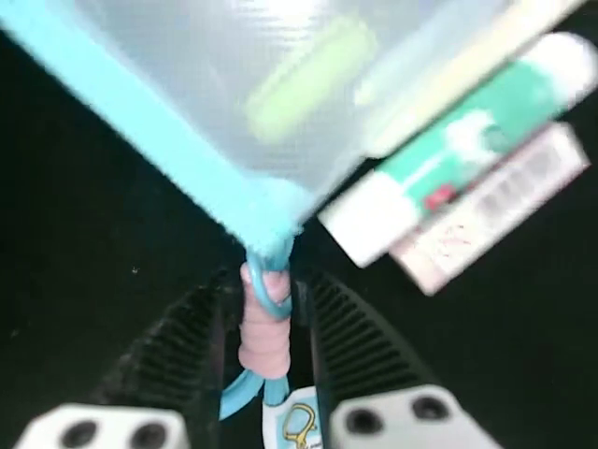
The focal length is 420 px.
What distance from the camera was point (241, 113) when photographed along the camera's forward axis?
0.403ft

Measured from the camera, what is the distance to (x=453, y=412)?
0.247ft

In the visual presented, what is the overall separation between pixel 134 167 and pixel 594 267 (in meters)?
0.158

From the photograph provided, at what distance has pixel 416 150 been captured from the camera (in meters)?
0.124

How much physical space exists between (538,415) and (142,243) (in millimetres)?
159

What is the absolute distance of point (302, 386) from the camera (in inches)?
5.80

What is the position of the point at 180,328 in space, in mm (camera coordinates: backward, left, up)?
(-99, 26, -26)

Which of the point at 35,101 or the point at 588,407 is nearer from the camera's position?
the point at 35,101

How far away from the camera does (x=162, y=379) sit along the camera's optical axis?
85 mm

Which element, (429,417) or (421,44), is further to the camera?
(421,44)

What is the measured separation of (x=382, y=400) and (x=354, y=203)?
6.0 centimetres

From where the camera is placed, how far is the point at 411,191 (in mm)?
122

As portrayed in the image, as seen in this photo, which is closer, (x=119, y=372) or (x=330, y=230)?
(x=119, y=372)

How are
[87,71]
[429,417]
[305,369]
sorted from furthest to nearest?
[305,369]
[87,71]
[429,417]

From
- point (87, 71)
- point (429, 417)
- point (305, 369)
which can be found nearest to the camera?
point (429, 417)

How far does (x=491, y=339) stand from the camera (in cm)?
15.3

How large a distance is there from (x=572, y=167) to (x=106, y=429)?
0.138m

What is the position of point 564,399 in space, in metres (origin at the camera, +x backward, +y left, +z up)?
(-0.162, -0.104, -0.069)

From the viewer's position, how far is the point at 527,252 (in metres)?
0.146

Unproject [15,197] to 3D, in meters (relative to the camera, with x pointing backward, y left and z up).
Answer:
(-0.123, 0.080, 0.006)

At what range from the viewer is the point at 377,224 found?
4.81 inches

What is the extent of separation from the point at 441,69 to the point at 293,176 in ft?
0.171

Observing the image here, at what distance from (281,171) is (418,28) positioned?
0.056 meters
